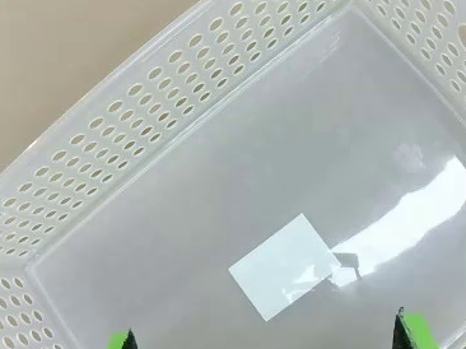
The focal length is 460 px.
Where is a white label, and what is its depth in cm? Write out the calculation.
Location: (283, 268)
Endpoints: (246, 296), (321, 240)
Span in pixels = sqrt((321 - 246)**2 + (296 - 240)**2) = 94 px
True span ~ 5.0 cm
Distance from the camera = focal length * true span / span in pixels = 460 * 5.0 / 94 = 24.5 cm
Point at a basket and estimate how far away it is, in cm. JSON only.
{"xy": [163, 57], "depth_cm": 20.0}
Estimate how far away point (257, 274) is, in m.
0.244
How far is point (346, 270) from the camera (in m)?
0.237
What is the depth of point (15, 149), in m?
0.279
